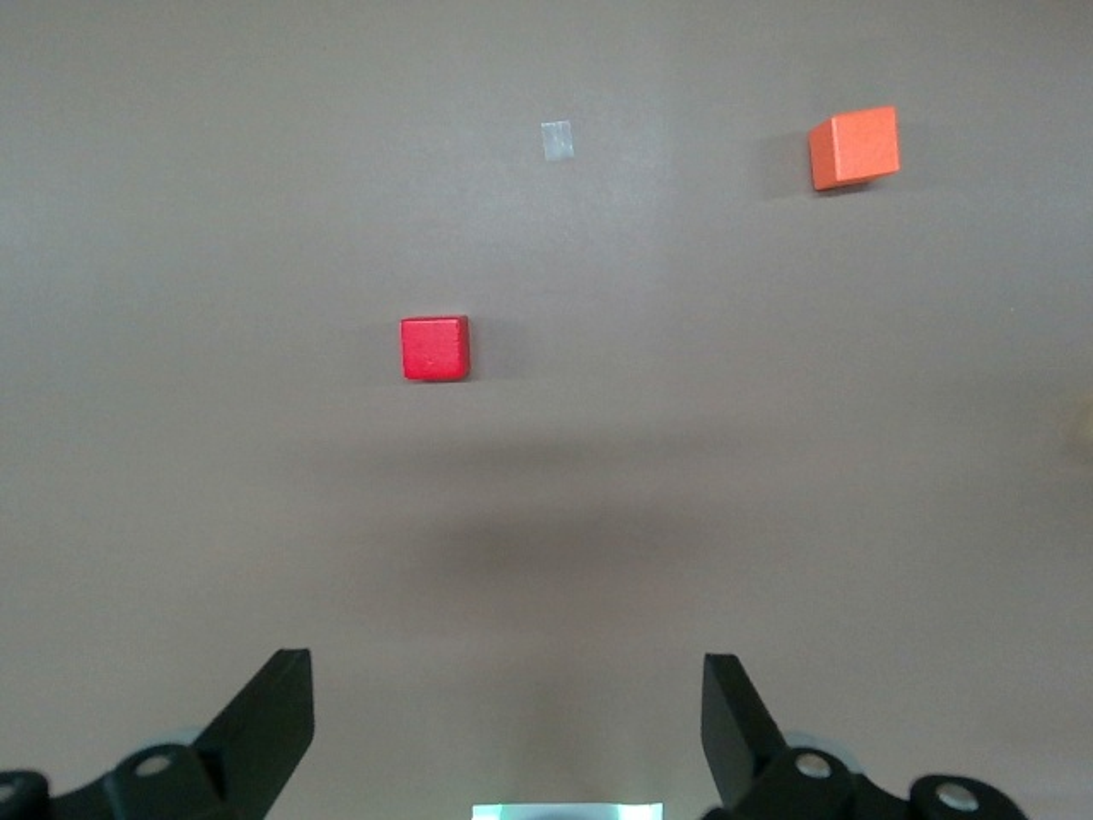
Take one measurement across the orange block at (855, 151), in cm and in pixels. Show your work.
Physical size ≈ 5.1 cm
Edge pixels: (849, 113), (860, 181)
Apparent size = √((860 − 849)² + (181 − 113)²) = 69 px
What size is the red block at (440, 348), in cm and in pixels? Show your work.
Physical size ≈ 5.4 cm
Edge pixels: (402, 348), (468, 348)
Apparent size = 468 − 402 = 66 px
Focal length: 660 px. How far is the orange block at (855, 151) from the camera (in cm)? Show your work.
Depth = focal length × physical size / apparent size = 660 × 5.1 / 69 = 48.8 cm
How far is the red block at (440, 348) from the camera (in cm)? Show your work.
Depth = focal length × physical size / apparent size = 660 × 5.4 / 66 = 54.0 cm
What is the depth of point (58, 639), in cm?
63.4
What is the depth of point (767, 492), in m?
0.607
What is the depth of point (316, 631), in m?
0.633
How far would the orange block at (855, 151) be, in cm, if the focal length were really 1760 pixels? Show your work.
Depth = focal length × physical size / apparent size = 1760 × 5.1 / 69 = 130.1 cm
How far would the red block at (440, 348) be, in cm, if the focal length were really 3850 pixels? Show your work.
Depth = focal length × physical size / apparent size = 3850 × 5.4 / 66 = 315.0 cm
